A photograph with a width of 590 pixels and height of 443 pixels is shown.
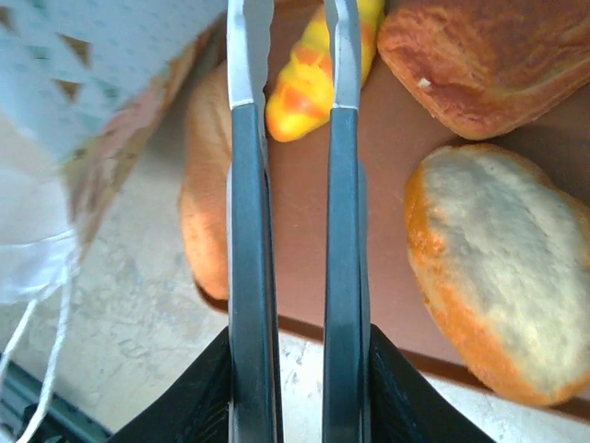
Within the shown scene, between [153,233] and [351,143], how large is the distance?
33.5cm

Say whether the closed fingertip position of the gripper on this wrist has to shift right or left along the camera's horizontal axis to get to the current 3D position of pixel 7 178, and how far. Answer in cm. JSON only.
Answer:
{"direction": "left", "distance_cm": 12.6}

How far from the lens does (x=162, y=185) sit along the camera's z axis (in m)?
0.376

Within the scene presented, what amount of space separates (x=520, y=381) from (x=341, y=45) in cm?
18.2

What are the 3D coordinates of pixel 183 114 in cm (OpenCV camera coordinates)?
(-11.2, -10.6, 36.4)

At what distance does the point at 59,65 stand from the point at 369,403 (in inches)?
7.14

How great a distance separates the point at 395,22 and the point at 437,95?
0.058 m

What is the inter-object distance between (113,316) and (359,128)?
13.35 inches

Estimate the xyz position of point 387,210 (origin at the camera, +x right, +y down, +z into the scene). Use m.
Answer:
(0.066, -0.006, 0.257)

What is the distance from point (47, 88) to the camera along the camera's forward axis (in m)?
0.151

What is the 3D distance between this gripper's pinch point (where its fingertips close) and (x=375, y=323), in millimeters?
179

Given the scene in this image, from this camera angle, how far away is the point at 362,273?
0.083 meters

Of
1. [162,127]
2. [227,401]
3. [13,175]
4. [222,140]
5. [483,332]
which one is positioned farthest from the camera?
[162,127]

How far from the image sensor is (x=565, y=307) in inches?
6.35

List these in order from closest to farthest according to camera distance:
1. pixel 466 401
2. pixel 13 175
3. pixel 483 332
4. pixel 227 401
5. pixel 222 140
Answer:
pixel 227 401
pixel 13 175
pixel 483 332
pixel 466 401
pixel 222 140

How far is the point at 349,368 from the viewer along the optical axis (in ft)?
0.252

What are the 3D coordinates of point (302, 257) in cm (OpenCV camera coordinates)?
(0.6, 3.0, 28.9)

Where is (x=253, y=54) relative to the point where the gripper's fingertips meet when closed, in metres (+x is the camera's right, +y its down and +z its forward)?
(-0.013, -0.077, 0.002)

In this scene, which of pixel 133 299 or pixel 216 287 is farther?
pixel 133 299

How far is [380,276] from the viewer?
0.848 feet

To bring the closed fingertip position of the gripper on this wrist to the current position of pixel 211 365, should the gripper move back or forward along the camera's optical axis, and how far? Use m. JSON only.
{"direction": "back", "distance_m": 0.025}

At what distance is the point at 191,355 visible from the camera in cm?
34.9

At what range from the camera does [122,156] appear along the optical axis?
21.3 centimetres

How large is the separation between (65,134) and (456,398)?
10.58 inches

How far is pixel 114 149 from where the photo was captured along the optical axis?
0.198 meters

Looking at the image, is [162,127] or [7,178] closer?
[7,178]

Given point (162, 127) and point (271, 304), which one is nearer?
point (271, 304)
